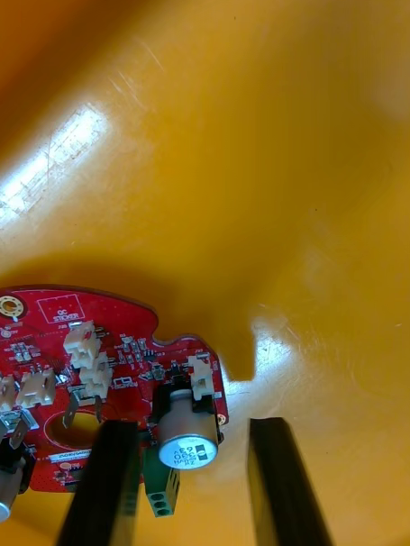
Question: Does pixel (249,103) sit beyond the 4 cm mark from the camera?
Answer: Yes.

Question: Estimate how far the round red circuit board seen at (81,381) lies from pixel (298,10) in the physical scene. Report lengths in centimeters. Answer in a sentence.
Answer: Between pixel (298,10) and the round red circuit board seen at (81,381), the distance is 10.2 cm.

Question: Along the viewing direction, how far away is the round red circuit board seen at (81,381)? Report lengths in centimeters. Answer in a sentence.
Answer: The round red circuit board seen at (81,381) appears at a camera distance of 9.2 cm.

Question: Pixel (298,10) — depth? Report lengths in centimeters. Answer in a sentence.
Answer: Looking through the camera, pixel (298,10) is about 7.6 cm away.

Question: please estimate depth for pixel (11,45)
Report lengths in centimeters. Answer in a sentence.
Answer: From the viewpoint of this photo, pixel (11,45) is 6.9 cm away.

